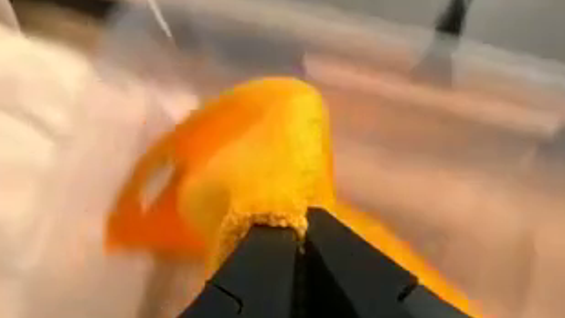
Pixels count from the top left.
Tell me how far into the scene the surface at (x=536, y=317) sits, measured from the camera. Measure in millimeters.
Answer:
~356 millimeters
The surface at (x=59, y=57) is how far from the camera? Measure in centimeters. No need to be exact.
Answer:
~37 centimeters
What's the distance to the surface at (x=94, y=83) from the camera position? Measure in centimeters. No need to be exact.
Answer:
~37 centimeters
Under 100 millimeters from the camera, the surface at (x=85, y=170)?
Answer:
no
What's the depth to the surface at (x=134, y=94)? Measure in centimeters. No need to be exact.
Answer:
~37 centimeters
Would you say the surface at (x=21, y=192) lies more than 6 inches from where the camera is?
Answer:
yes
